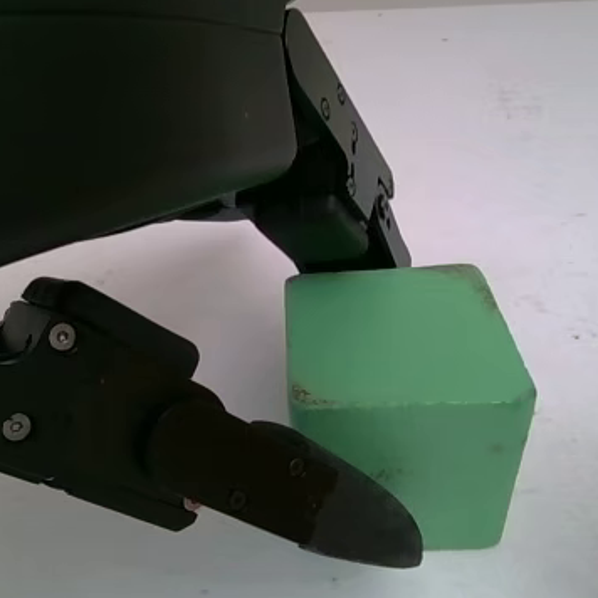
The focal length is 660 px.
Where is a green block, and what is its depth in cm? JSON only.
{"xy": [412, 383], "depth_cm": 11.7}
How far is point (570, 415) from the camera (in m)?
0.169
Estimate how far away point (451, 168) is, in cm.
27.9
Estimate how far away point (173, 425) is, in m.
0.089
